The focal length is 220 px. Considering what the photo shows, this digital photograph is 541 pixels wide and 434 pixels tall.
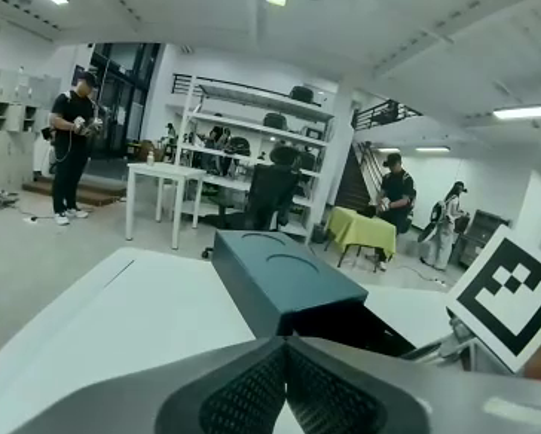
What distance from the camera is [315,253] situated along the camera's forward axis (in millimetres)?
2897

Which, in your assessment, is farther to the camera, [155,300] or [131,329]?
[155,300]

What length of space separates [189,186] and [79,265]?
2177 millimetres

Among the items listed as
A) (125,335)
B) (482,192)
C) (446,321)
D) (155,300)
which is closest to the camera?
(125,335)

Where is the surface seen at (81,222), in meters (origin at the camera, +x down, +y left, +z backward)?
(0.030, 2.233, -2.238)

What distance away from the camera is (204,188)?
3.645 metres

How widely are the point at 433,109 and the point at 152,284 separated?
4.672 m

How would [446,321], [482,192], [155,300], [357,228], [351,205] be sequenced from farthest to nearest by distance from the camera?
[351,205]
[482,192]
[357,228]
[446,321]
[155,300]

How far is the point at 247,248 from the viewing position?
352 millimetres

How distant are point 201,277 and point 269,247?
126mm

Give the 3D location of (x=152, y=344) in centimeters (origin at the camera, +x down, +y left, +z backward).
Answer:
(13.8, 13.3, -21.3)

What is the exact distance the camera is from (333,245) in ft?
11.088

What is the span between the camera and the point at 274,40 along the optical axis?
2.980 metres

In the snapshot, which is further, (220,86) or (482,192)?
(482,192)

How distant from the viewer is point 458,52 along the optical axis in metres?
1.788

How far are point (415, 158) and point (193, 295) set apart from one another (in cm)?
697.5

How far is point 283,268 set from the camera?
1.028 ft

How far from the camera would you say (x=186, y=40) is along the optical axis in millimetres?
3016

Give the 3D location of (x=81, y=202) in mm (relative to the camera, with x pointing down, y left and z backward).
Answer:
(-241, 2759, -2771)

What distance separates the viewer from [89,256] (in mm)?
1667

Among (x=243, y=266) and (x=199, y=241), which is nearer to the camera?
(x=243, y=266)

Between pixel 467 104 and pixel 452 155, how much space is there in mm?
2011

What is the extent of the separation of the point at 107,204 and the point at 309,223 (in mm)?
3030
